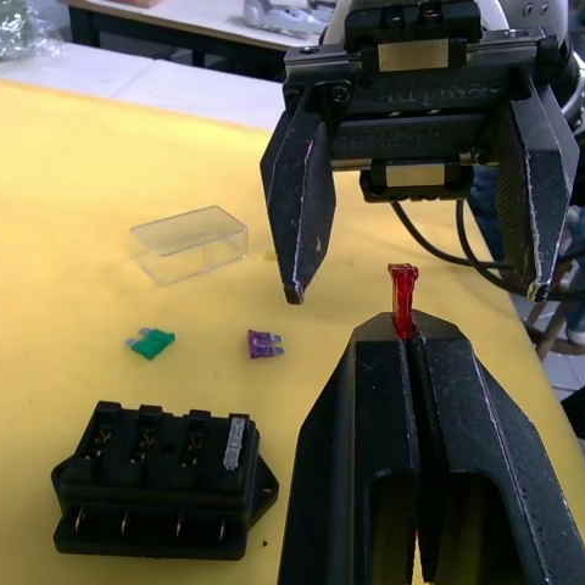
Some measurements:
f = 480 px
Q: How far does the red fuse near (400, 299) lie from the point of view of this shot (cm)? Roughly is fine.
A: 9 cm
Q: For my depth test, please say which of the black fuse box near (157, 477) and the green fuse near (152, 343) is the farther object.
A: the green fuse
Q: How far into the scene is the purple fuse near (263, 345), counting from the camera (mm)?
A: 251 mm
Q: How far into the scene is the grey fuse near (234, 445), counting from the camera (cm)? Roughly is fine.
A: 17 cm
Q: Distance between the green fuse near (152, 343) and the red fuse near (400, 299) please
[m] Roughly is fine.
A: 0.19 m
